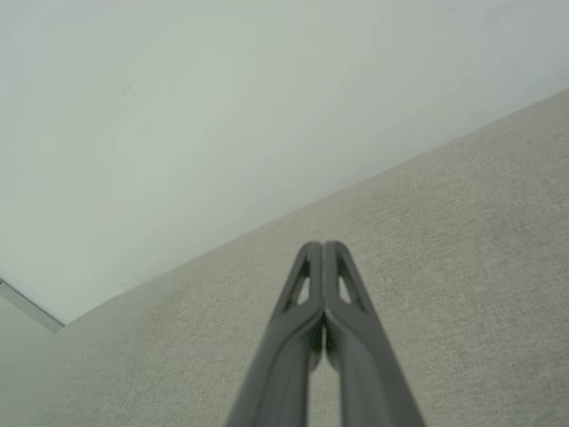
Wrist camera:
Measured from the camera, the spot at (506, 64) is 542 mm away.
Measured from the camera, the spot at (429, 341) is 243 mm away.
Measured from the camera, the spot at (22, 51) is 681 mm away.
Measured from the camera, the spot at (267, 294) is 394 mm away.
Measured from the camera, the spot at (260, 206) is 757 mm away.
